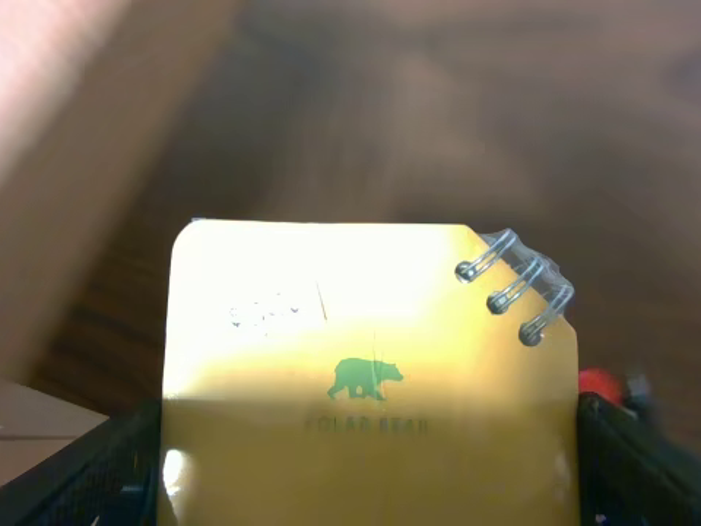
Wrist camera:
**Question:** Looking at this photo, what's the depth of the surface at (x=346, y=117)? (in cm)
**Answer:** Roughly 24.5 cm.

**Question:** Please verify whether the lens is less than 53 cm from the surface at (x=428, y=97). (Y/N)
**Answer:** Y.

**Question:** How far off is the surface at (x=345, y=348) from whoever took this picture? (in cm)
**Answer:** Roughly 8.5 cm.

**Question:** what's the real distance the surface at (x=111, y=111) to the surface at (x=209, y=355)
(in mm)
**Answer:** Roughly 218 mm.

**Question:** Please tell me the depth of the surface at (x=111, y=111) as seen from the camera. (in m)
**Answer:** Roughly 0.254 m.

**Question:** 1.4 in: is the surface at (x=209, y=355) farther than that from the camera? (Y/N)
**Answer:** Y.

